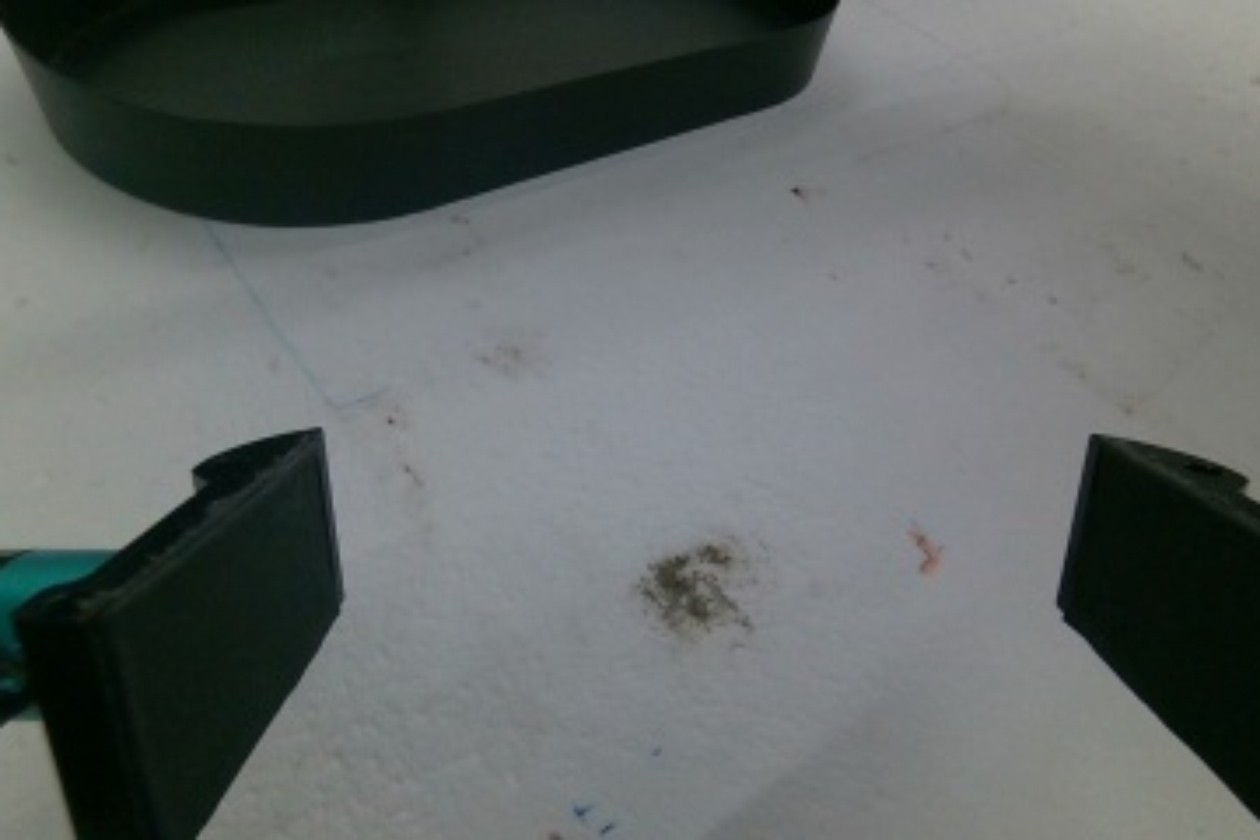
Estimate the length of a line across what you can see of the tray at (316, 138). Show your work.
Physical span ~ 21.3 cm
Edge pixels: (47, 112), (740, 112)
Span in the image = 740 - 47 = 693 px
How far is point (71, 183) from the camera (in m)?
0.203
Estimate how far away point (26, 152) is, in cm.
20.9
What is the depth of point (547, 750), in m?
0.131
